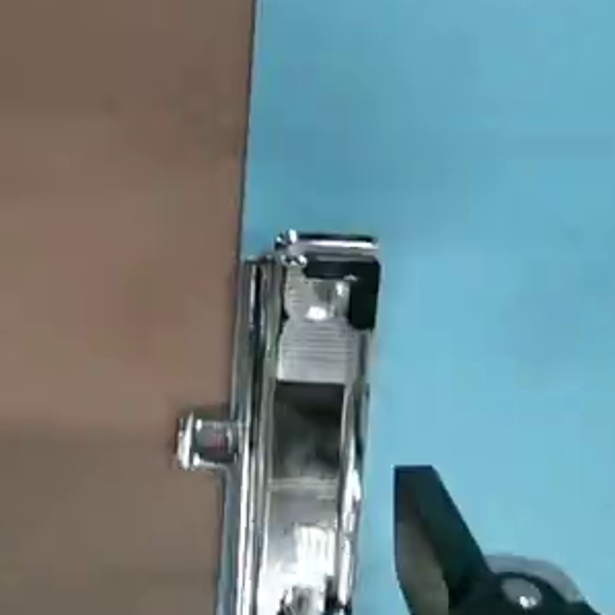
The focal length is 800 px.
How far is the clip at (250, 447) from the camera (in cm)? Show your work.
Actual size ≈ 4.0 cm
Opposite edges: (178, 442), (362, 457)
Apparent size = sqrt((362 - 178)^2 + (457 - 442)^2) = 185 px
Distance from the camera = focal length * actual size / apparent size = 800 * 4.0 / 185 = 17.3 cm
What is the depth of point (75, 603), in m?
0.179
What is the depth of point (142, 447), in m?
0.175
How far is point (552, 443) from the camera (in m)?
0.175
